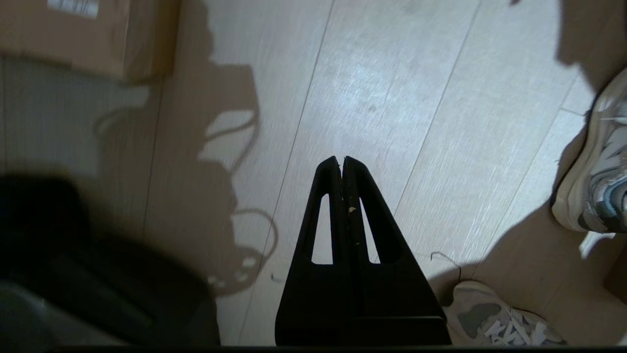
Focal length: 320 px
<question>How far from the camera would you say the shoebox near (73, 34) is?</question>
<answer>The shoebox near (73, 34) sits about 28.9 cm away.</answer>
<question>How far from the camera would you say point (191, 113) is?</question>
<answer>Point (191, 113) sits about 47.4 cm away.</answer>
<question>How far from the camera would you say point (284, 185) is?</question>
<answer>Point (284, 185) sits about 52.9 cm away.</answer>
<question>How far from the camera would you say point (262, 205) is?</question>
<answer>Point (262, 205) sits about 54.0 cm away.</answer>
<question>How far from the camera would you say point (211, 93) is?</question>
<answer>Point (211, 93) sits about 46.6 cm away.</answer>
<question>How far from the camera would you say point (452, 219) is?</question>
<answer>Point (452, 219) sits about 58.5 cm away.</answer>
